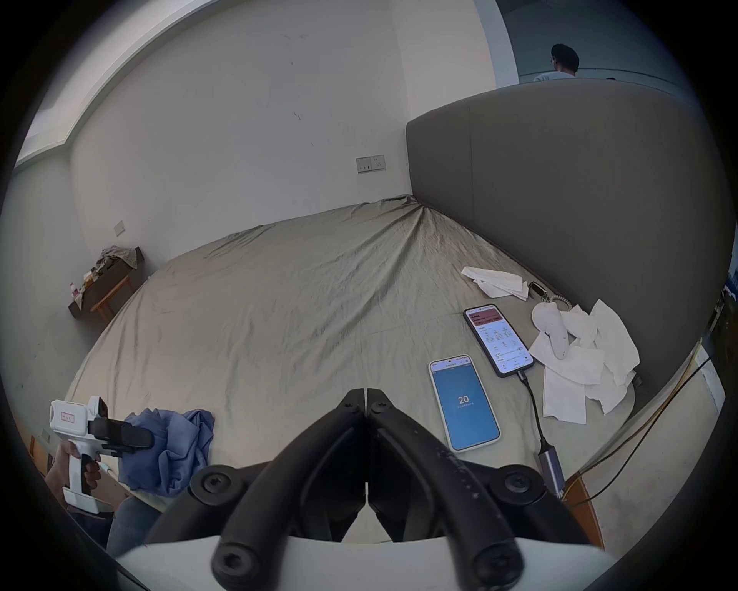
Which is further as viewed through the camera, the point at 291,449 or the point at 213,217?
the point at 213,217

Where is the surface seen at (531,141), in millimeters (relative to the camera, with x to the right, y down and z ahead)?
(371, -354, 322)

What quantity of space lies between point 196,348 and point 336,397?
40.5 centimetres

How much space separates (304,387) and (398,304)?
256mm

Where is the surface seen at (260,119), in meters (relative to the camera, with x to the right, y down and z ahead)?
(-0.652, -1.061, 0.927)

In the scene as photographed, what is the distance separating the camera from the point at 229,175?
1.079 meters

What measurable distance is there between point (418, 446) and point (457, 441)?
0.784ft

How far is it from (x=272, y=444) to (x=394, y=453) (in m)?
0.287

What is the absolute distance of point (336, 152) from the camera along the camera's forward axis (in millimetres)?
1134

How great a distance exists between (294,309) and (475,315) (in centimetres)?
40.5

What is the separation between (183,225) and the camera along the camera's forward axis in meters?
1.169

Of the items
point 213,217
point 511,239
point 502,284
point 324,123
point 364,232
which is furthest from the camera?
point 213,217

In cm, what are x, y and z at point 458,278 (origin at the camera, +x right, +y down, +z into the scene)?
(22.4, -4.5, 51.8)

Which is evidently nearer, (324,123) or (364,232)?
(364,232)

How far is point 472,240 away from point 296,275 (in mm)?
593

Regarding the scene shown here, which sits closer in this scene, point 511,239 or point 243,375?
point 243,375

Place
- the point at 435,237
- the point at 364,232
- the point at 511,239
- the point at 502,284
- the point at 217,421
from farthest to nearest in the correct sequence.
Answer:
the point at 364,232 → the point at 435,237 → the point at 511,239 → the point at 502,284 → the point at 217,421

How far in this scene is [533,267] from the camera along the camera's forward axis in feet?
1.520

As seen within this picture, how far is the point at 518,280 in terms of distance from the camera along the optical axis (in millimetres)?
447

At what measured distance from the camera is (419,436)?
0.210 ft

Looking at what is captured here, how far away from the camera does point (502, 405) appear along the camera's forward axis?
0.823 ft

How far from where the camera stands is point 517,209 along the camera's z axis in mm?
461

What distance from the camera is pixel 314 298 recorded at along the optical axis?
53.3cm
